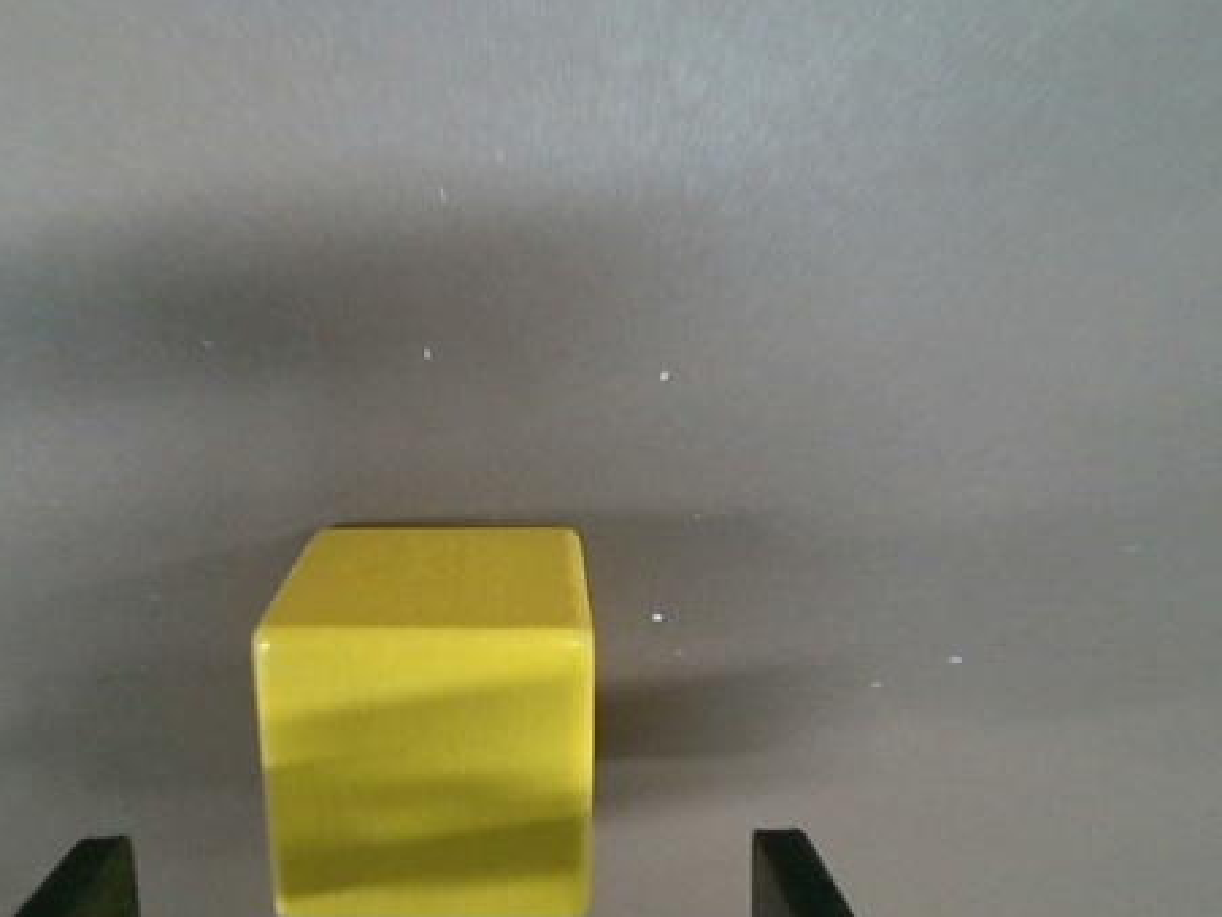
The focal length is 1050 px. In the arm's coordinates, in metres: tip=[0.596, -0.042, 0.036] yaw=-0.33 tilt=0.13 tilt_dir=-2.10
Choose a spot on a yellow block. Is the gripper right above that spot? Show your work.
Yellow block: at (420, 653)
Going straight down, the gripper lands at: (446, 855)
Gap right in the image ≈ -0.002 m
Gap up in the image ≈ 0.034 m
Image right, in the arm's axes = (cos(yaw), sin(yaw)) = (cos(-0.33), sin(-0.33)) = (0.946, -0.324)
Image up, in the arm's axes = (-sin(yaw), cos(yaw)) = (0.324, 0.946)
Move = gap right × image right + gap up × image up = -0.002 × (0.946, -0.324) + 0.034 × (0.324, 0.946) = (0.009, 0.033) m
Target = tip + move = (0.596, -0.042) + (0.009, 0.033) = (0.605, -0.009) m
Length of the move = √(0.009² + 0.033²) = 0.034 m
Lined up (within 0.02 m)? 0.034 ≥ 0.02, so no
